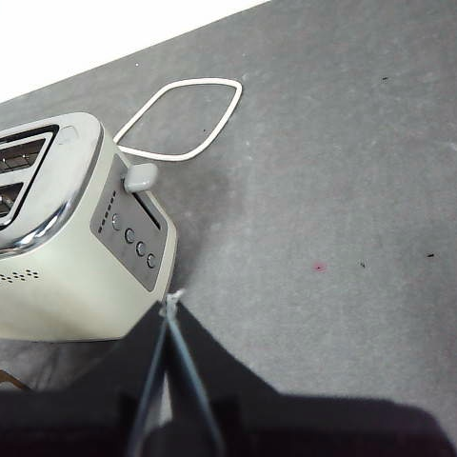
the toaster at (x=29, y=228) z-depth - 0.303 m
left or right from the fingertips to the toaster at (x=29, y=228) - left
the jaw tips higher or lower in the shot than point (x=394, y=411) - higher
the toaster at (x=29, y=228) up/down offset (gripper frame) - down 0.038 m
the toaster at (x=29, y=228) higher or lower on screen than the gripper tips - higher
